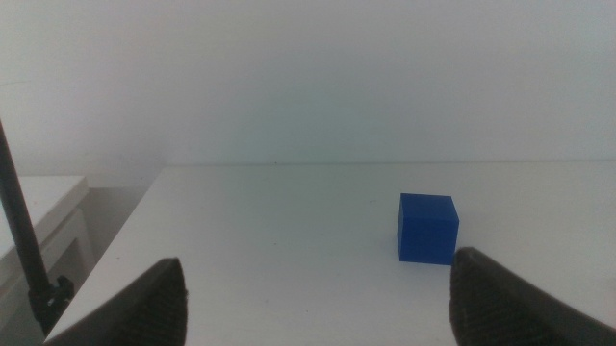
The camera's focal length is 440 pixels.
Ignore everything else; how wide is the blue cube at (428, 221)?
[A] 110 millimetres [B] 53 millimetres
B
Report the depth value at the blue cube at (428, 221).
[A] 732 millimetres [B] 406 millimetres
B
